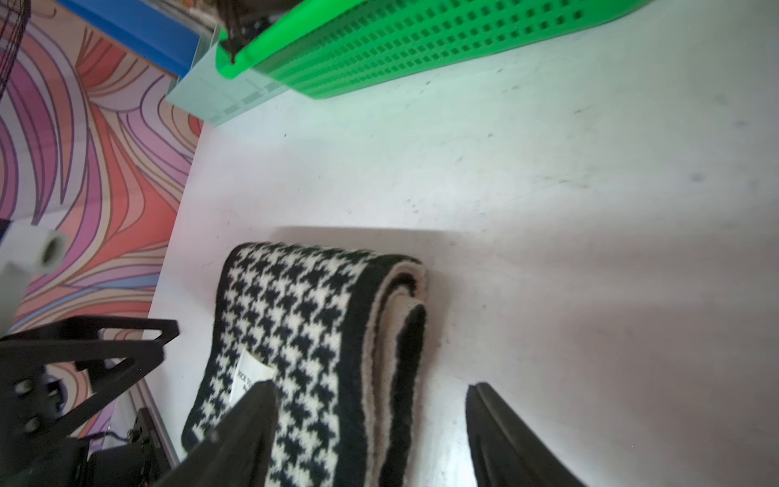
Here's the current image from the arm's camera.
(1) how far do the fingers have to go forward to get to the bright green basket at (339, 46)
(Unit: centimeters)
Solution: about 16.8 centimeters
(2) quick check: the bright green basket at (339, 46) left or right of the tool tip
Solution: left
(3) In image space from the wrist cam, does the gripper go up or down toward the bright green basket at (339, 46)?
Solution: up
